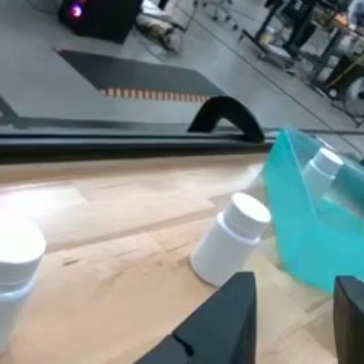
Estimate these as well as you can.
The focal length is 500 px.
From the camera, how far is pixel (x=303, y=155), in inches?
27 inches
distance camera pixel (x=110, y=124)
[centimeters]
277 centimeters
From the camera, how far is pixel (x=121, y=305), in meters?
0.34 meters
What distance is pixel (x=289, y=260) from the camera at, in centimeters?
48 centimeters
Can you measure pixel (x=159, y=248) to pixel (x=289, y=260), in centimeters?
14 centimeters
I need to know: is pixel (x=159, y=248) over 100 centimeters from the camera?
nope
